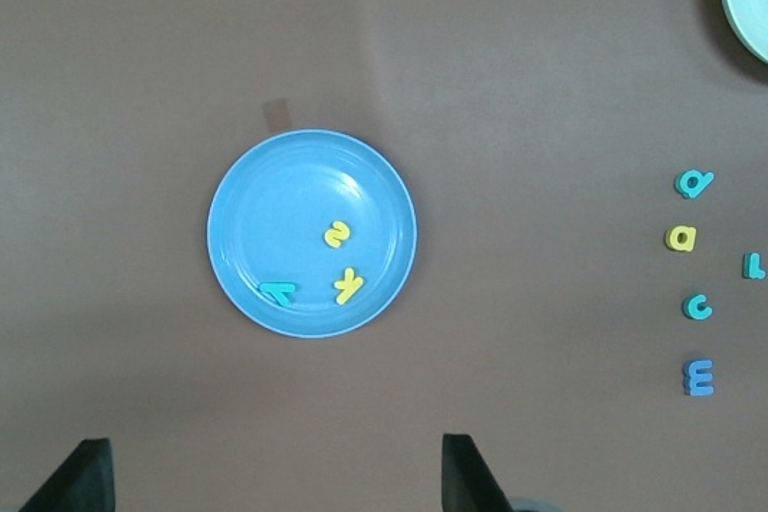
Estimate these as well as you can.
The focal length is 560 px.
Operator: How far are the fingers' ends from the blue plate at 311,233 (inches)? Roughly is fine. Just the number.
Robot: 15
